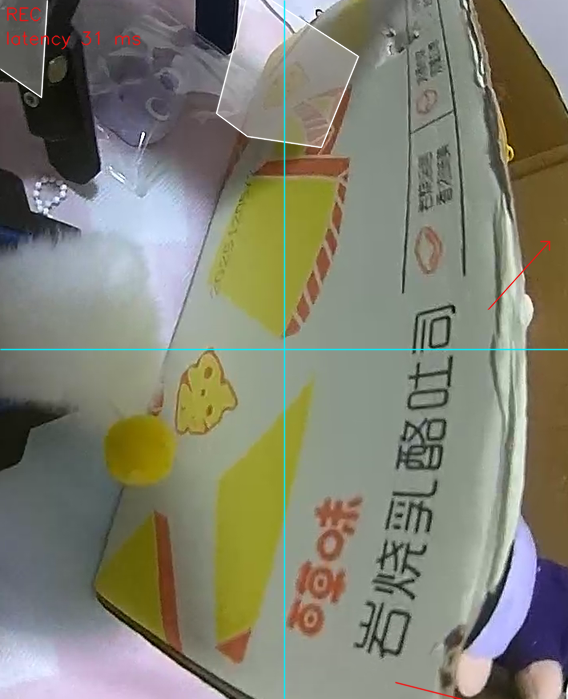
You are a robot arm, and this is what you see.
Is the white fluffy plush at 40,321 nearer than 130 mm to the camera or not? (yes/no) yes
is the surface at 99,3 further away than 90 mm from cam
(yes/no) yes
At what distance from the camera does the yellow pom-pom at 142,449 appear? From where the picture was taken, the yellow pom-pom at 142,449 is about 99 mm away.
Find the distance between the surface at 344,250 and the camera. The distance from the camera to the surface at 344,250 is 104 mm.
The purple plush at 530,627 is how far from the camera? The distance from the camera to the purple plush at 530,627 is 99 mm.
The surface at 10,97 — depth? The z-distance from the camera to the surface at 10,97 is 129 mm.
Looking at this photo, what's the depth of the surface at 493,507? From the lens, the surface at 493,507 is about 59 mm away.
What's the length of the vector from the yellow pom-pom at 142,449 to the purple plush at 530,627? The distance from the yellow pom-pom at 142,449 to the purple plush at 530,627 is 106 mm.
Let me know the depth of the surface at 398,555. The image puts the surface at 398,555 at a depth of 67 mm.
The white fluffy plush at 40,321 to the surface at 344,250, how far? Straight-line distance, the white fluffy plush at 40,321 to the surface at 344,250: 64 mm.
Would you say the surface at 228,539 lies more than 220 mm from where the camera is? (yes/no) no
